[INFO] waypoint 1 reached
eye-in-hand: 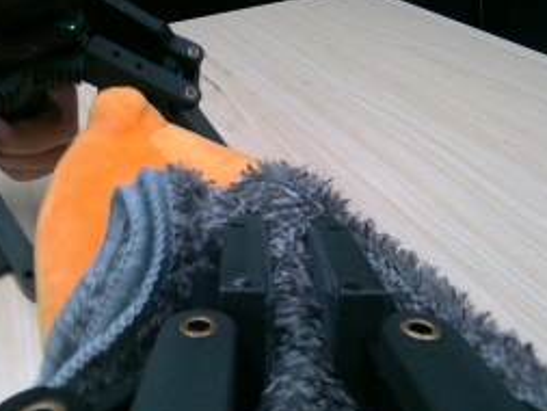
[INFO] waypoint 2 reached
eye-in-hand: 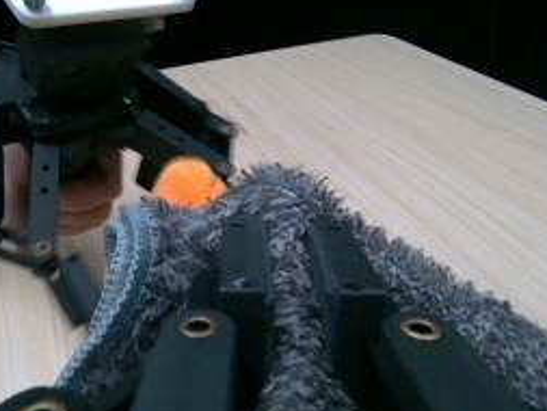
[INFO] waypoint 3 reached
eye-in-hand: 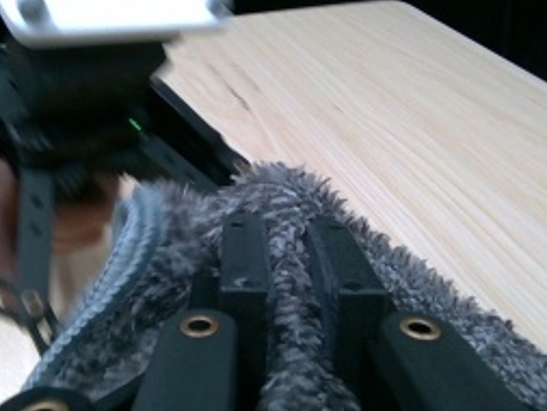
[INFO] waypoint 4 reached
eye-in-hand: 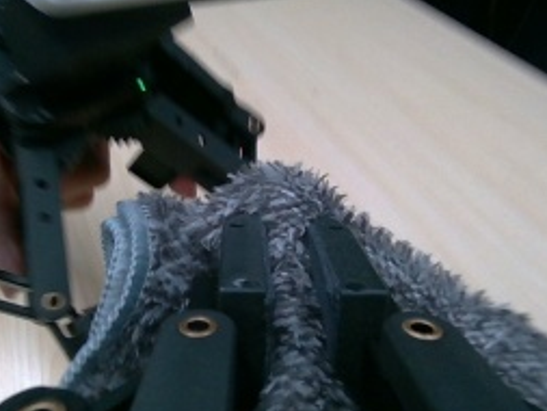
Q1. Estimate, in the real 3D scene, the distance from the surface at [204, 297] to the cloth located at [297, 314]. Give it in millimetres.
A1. 17

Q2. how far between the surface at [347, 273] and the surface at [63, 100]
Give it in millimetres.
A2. 107

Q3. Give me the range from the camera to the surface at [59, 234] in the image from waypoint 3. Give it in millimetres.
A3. 198

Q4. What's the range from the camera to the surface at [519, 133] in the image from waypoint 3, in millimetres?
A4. 454

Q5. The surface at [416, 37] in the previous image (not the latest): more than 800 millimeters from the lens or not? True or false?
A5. False

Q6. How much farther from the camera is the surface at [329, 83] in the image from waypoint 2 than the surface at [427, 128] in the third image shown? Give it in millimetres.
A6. 134

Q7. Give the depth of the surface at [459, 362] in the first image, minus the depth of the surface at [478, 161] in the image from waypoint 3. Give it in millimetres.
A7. -350

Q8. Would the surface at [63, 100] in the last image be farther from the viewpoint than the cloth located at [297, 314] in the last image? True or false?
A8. True

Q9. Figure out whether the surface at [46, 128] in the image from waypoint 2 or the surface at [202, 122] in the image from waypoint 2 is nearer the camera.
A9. surface at [46, 128] in the image from waypoint 2

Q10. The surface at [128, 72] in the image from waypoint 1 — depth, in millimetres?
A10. 192

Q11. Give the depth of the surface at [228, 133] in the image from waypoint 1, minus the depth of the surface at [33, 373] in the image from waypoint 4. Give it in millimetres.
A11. 161

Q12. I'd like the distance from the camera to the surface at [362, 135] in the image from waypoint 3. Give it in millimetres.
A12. 422

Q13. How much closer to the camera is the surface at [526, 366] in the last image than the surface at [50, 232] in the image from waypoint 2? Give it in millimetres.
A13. 76

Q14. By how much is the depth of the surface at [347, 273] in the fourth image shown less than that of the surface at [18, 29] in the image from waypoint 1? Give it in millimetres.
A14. 91

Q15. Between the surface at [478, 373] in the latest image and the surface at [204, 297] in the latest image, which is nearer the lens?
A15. surface at [478, 373] in the latest image

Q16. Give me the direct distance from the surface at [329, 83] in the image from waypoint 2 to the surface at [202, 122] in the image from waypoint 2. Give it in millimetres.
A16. 387

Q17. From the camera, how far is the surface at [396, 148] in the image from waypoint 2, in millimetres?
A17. 455

